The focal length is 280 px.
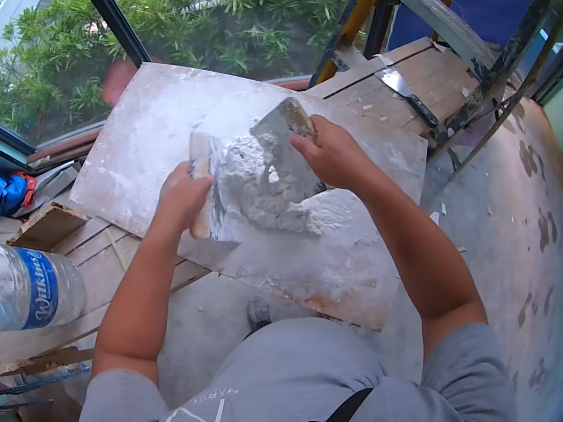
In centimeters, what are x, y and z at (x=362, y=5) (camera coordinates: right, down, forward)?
(24.8, -53.6, 57.9)

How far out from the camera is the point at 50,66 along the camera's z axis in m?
1.205

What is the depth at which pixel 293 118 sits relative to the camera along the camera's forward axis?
394mm

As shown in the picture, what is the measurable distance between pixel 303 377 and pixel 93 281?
1.555 feet

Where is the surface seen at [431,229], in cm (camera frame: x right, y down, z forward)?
(19.1, 2.4, 31.6)

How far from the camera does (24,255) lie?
33.0 centimetres

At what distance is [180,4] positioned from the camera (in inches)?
55.95

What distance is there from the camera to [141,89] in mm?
600

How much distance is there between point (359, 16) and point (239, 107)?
17.61 inches

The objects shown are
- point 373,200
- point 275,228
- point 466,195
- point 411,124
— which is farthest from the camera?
point 466,195

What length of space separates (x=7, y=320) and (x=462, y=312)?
654 mm

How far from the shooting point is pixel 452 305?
307 millimetres

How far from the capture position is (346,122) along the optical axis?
23.07 inches

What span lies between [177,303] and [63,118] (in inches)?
58.88

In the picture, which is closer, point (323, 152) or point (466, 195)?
point (323, 152)

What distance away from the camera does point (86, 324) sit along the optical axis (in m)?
0.458

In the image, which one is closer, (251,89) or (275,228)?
(275,228)

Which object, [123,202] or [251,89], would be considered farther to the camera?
[251,89]

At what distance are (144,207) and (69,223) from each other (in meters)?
0.209

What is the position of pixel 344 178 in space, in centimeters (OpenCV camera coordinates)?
(8.1, -4.1, 35.2)

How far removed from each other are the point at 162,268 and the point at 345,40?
0.777 metres

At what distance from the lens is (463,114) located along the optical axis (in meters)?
0.482

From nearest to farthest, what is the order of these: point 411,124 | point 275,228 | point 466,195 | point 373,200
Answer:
point 373,200 → point 275,228 → point 411,124 → point 466,195
